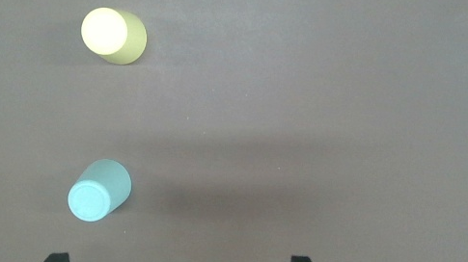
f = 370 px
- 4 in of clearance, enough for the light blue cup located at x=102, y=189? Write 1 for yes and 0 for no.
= 1
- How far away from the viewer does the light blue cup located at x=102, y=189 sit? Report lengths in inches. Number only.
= 18.9
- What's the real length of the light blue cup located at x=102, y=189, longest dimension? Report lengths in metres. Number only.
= 0.098
